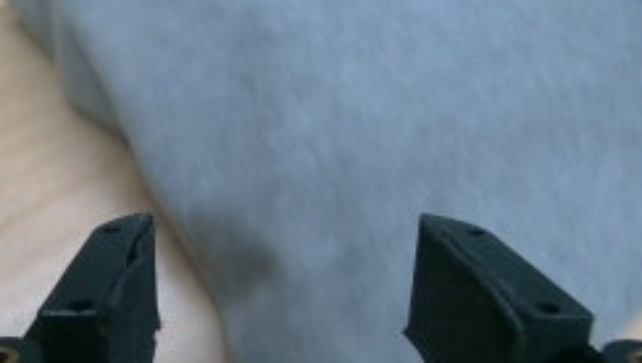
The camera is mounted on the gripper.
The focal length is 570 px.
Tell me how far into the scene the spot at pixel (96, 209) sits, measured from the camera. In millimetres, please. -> 158 mm
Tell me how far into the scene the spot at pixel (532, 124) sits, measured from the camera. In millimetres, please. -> 203 mm
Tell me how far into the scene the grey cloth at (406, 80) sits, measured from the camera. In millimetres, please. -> 188 mm
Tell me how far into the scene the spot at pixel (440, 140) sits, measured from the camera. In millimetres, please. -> 184 mm
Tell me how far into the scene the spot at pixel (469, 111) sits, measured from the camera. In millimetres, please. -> 194 mm
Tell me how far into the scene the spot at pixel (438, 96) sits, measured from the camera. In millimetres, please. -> 191 mm
